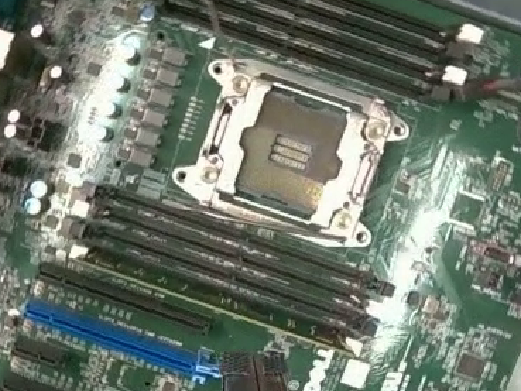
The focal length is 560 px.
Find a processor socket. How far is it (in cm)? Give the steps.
Position in the image: (292, 147)
Opposite edges: (210, 127), (371, 179)
Size in pixels = √((371 - 210)² + (179 - 127)²) = 169 px
Actual size ≈ 8.3 cm
Depth = focal length · actual size / size in pixels = 560 · 8.3 / 169 = 27.5 cm
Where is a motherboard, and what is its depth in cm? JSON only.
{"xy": [233, 161], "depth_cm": 27.3}
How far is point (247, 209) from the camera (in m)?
0.278
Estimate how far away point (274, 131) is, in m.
0.274
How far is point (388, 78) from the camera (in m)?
0.270
